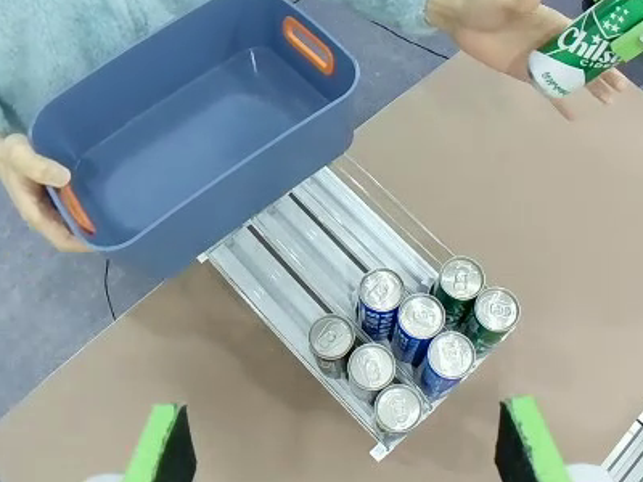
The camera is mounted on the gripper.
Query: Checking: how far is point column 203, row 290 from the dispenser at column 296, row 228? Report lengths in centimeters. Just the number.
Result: 15.6
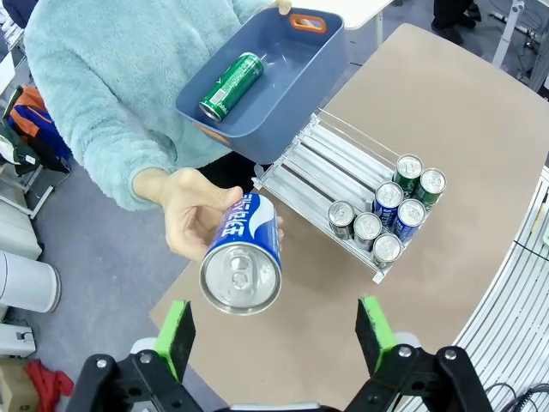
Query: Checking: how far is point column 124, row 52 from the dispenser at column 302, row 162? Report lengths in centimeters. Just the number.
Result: 47.8
